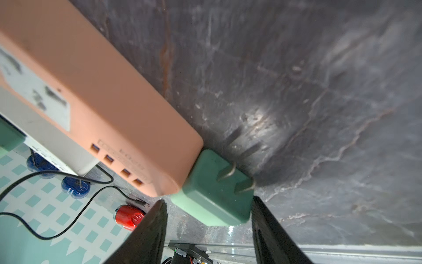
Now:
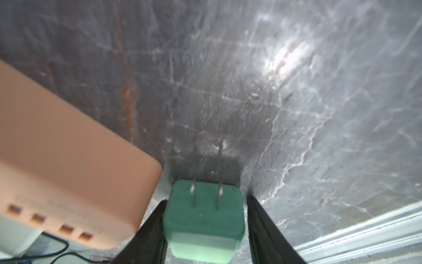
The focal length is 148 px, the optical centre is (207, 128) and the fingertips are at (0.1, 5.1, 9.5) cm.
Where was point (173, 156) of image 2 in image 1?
[200, 124]
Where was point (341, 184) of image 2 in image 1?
[386, 195]
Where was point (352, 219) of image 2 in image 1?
[391, 238]
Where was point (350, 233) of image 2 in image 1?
[383, 253]
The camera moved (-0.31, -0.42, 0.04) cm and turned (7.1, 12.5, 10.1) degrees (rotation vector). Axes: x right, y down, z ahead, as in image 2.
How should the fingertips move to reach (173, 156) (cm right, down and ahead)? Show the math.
In image 1: (200, 124)
Lens distortion: small
Corrected for the turn = (200, 124) rotated by (-7.1, -12.5, -10.1) degrees = (168, 147)
Parallax in y = 147 - 156 = -9 px, too small to triangulate
Depth ≈ 8.3 cm
Right of the camera = (x - centre x) × depth / focal length = (173 - 207) × 8.3 / 148 = -1.9 cm
Down from the camera = (y - centre y) × depth / focal length = (156 - 128) × 8.3 / 148 = 1.6 cm
Offset = (right, down, depth) - fingertips = (-1.9, 1.6, 8.3) - (0.1, 5.1, 9.5) = (-2.0, -3.5, -1.2) cm
Is that point where the fingertips would close? no
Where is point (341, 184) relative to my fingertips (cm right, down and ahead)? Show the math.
In image 1: (386, 195)
Lens distortion: small
Corrected for the turn = (386, 195) rotated by (-7.1, -12.5, -10.1) degrees = (336, 176)
Parallax in y = 176 - 184 = -8 px, too small to triangulate
Depth ≈ 8.3 cm
Right of the camera = (x - centre x) × depth / focal length = (341 - 207) × 8.3 / 148 = 7.5 cm
Down from the camera = (y - centre y) × depth / focal length = (184 - 128) × 8.3 / 148 = 3.1 cm
Offset = (right, down, depth) - fingertips = (7.5, 3.1, 8.3) - (0.1, 5.1, 9.5) = (7.4, -2.0, -1.2) cm
Is that point where the fingertips would close? no
